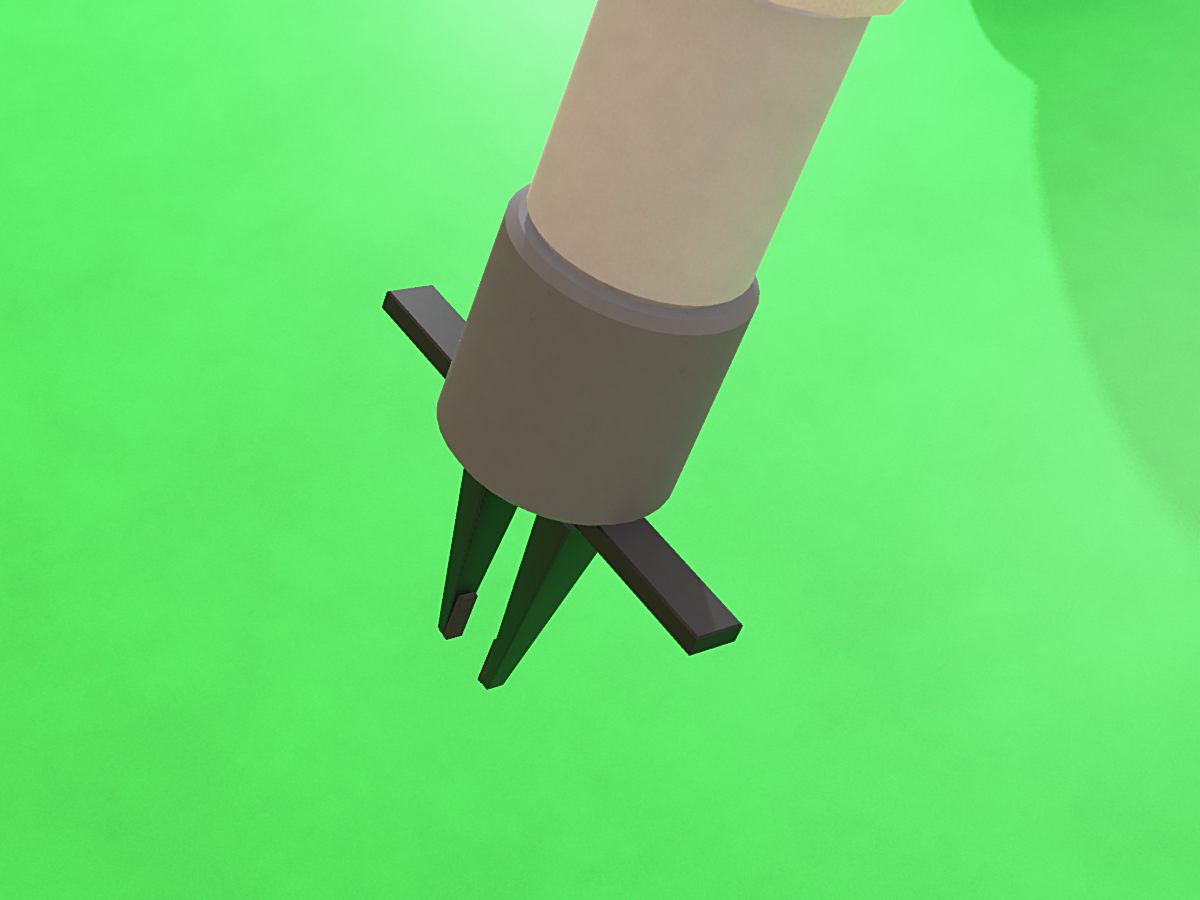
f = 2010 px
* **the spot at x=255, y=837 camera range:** 63.5 cm
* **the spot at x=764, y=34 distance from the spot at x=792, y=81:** 1.3 cm
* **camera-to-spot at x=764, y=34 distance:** 38.1 cm
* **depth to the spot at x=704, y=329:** 42.3 cm
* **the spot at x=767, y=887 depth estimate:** 63.2 cm
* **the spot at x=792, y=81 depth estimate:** 39.0 cm
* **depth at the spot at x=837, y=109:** 82.2 cm
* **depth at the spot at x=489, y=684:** 50.3 cm
